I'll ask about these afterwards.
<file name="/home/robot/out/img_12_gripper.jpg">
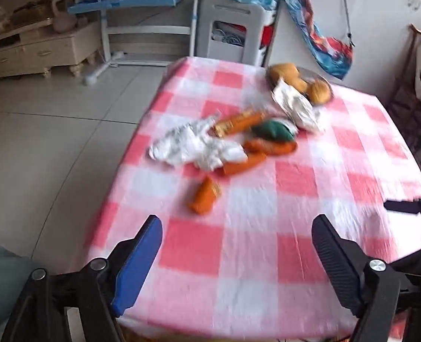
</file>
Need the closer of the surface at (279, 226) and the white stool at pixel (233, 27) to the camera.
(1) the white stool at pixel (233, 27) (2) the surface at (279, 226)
(2) the surface at (279, 226)
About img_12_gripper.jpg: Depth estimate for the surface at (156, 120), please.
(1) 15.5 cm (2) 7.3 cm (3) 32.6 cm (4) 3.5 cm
(3) 32.6 cm
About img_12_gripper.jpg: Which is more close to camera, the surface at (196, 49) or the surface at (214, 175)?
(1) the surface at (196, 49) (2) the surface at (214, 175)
(2) the surface at (214, 175)
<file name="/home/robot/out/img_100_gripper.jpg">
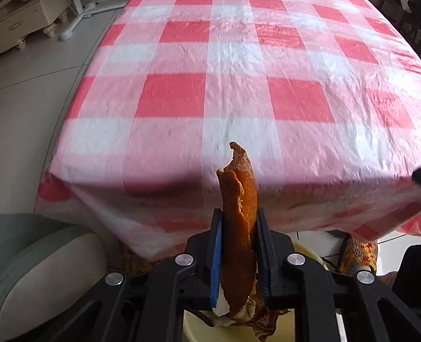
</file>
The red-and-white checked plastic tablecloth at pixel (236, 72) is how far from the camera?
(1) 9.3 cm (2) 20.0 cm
(2) 20.0 cm
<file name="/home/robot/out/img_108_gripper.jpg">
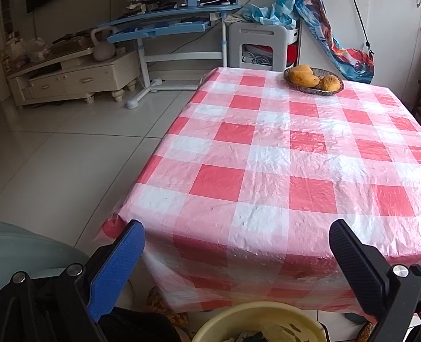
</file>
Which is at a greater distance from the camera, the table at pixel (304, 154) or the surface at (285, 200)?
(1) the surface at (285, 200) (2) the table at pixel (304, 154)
(2) the table at pixel (304, 154)
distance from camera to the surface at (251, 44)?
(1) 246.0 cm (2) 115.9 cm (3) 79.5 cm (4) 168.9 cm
(2) 115.9 cm
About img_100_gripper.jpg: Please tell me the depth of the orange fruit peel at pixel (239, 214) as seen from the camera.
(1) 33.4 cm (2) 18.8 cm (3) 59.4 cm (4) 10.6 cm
(4) 10.6 cm
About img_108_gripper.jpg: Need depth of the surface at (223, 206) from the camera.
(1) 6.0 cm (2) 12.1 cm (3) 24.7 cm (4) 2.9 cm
(3) 24.7 cm
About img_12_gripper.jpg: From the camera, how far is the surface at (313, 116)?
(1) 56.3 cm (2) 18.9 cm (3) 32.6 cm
(3) 32.6 cm
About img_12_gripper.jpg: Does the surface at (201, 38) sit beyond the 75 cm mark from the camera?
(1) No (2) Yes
(2) Yes
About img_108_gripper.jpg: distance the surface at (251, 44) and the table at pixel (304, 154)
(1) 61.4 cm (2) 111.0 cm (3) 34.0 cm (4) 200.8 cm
(2) 111.0 cm
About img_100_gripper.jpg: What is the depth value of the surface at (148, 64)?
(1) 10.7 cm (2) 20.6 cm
(2) 20.6 cm
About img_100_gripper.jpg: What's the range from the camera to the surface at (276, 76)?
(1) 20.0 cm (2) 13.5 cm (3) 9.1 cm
(1) 20.0 cm
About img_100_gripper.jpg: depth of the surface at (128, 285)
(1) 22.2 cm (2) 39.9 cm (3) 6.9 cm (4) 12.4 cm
(3) 6.9 cm
